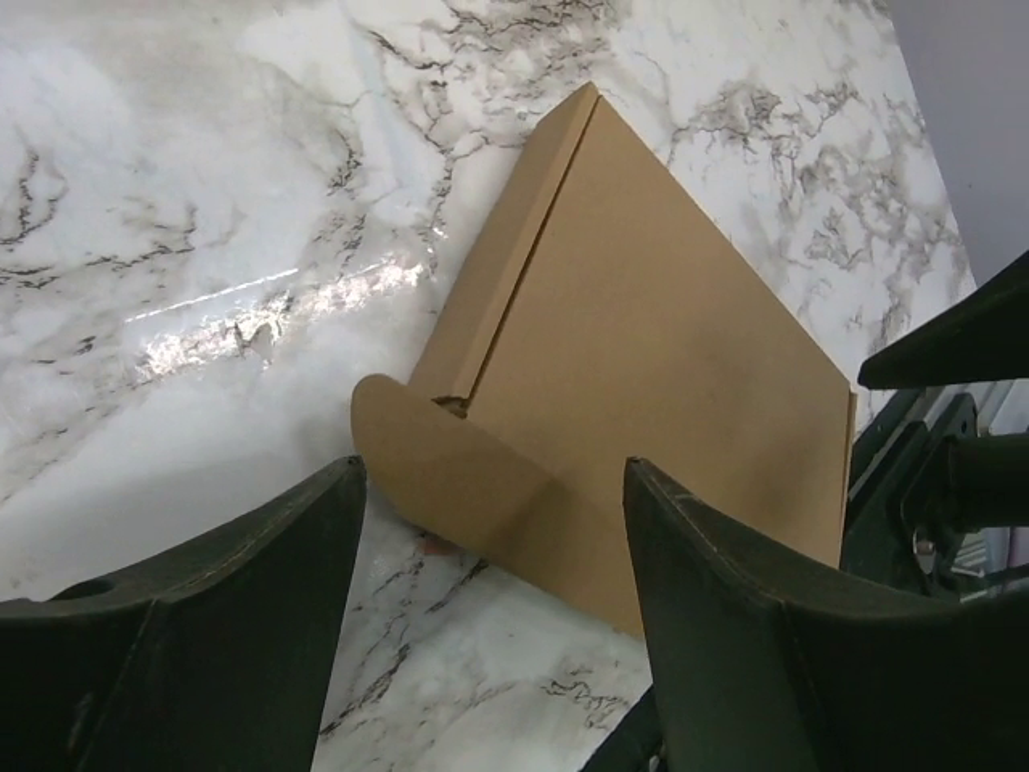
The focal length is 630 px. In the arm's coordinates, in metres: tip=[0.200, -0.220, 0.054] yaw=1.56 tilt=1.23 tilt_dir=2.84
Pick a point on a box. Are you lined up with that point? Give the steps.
Box: at (605, 333)
Spot straight below the gripper: (466, 477)
Offset right in the image ≈ 0.050 m
Offset up in the image ≈ 0.049 m
Image right, in the arm's axes = (cos(yaw), sin(yaw)) = (cos(1.56), sin(1.56)) = (0.011, 1.000)
Image up, in the arm's axes = (-sin(yaw), cos(yaw)) = (-1.000, 0.011)
Move = offset right × image right + offset up × image up = 0.050 × (0.011, 1.000) + 0.049 × (-1.000, 0.011) = (-0.048, 0.051) m
New position = tip + move = (0.200, -0.220) + (-0.048, 0.051) = (0.152, -0.169) m
Distance to move = √((-0.048)² + 0.051²) = 0.070 m
Lined up (within 0.02 m)? 0.070 ≥ 0.02, so no
